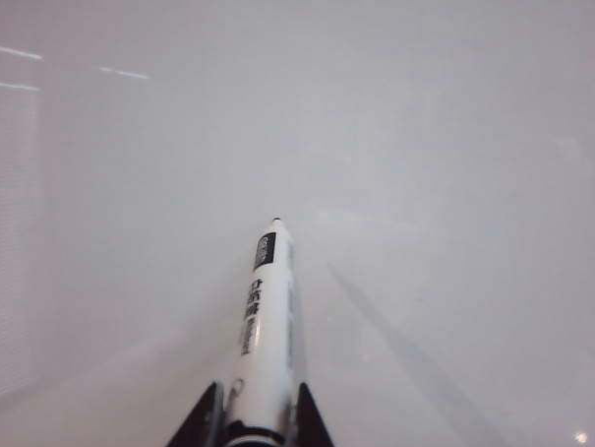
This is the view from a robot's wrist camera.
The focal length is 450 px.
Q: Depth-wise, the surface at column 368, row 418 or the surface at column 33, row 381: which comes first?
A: surface at column 368, row 418
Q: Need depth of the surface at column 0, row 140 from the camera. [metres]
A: 0.324
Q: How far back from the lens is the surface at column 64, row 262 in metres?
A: 0.301
